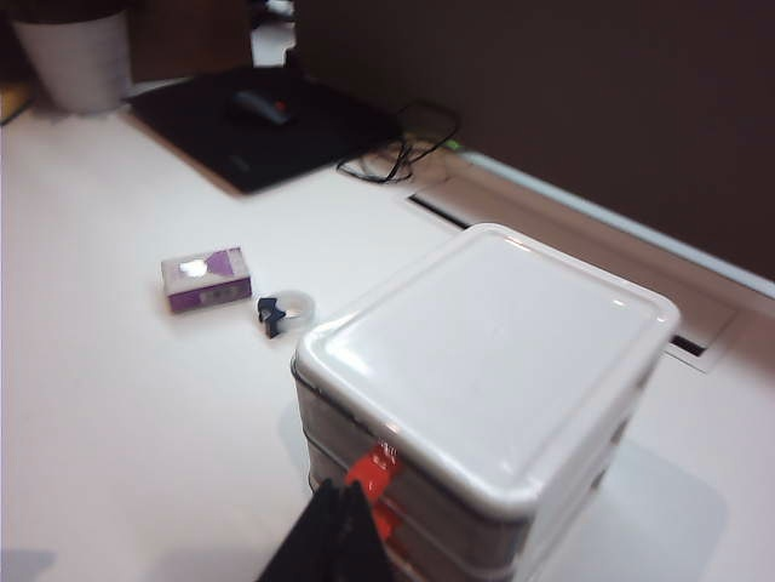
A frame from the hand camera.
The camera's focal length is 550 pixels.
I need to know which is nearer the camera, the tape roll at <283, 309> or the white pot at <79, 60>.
tape roll
